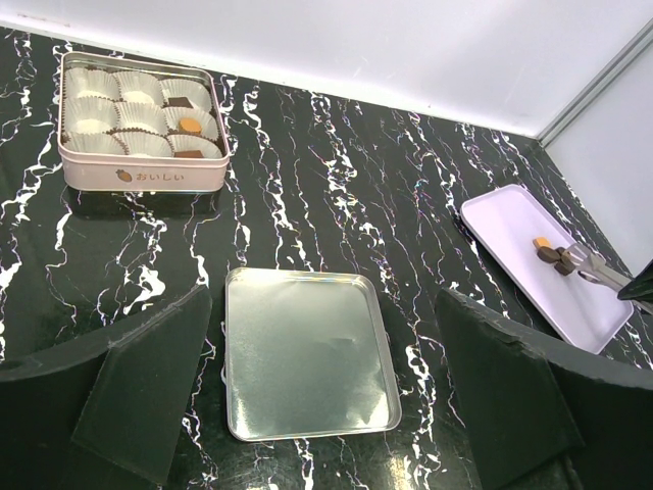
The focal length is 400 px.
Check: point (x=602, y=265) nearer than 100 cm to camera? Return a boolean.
True
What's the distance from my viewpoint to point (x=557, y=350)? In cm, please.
Its depth is about 8.8 cm.
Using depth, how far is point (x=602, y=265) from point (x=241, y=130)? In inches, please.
Around 23.0 in.
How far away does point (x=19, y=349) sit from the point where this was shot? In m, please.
About 0.341 m from the camera.
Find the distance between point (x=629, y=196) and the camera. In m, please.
It's roughly 0.828 m from the lens.
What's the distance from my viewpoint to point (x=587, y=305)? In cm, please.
The depth is 65.9 cm.
